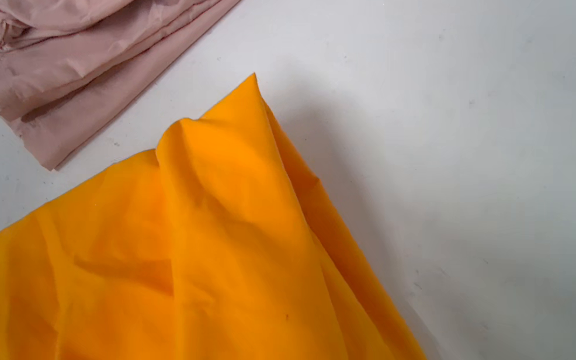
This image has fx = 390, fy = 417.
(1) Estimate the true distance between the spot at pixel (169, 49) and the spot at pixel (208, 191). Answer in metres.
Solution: Close to 0.159 metres.
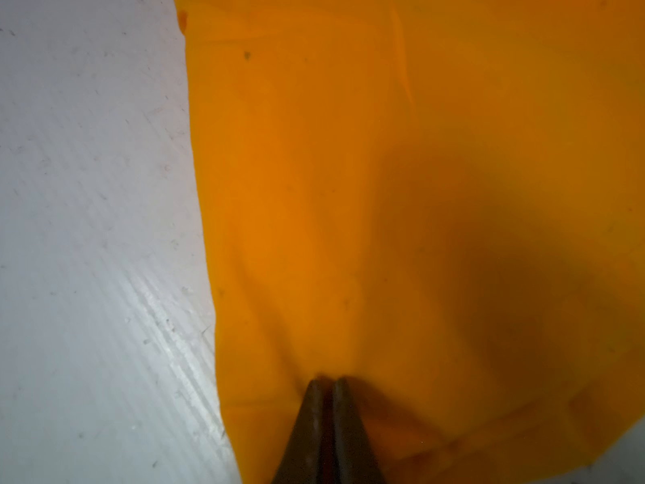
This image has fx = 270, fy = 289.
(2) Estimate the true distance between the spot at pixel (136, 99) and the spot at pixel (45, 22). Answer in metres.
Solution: Close to 0.065 metres.
